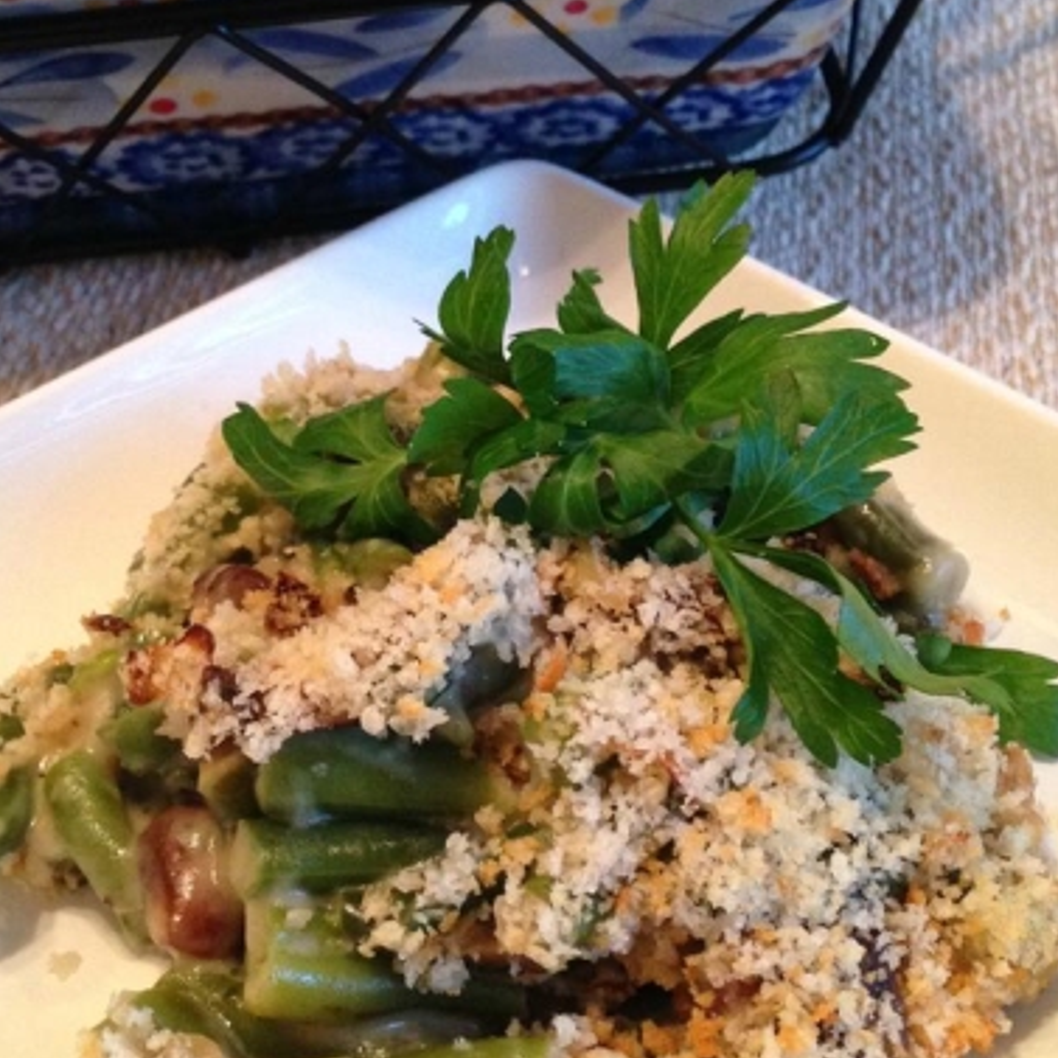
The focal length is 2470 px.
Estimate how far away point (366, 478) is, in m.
0.24
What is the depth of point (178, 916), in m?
0.24
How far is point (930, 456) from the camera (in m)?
0.29
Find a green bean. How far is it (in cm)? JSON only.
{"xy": [287, 1039], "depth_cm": 23.0}
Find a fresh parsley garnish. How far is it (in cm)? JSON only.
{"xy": [677, 470], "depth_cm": 23.8}
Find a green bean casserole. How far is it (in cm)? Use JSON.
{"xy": [537, 784], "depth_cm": 22.9}
